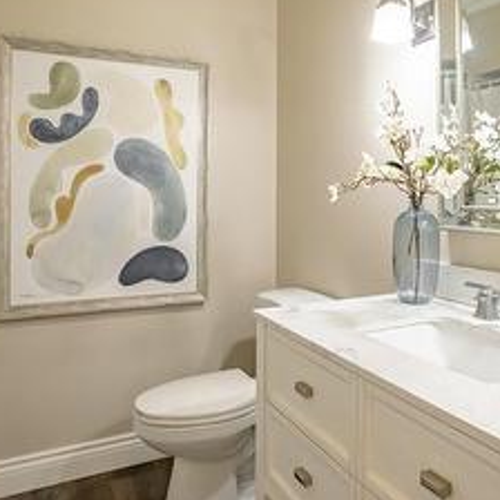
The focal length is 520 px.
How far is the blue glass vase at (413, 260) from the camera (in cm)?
146.9
